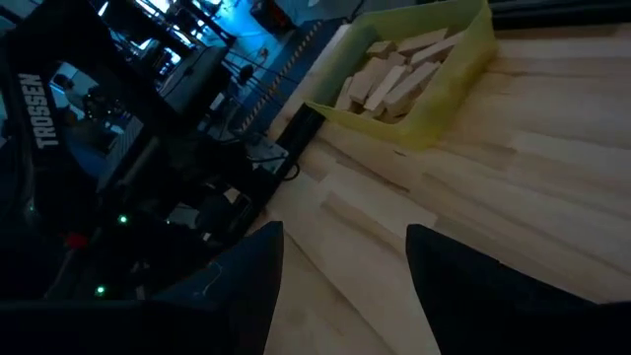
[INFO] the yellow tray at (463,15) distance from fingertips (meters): 0.401
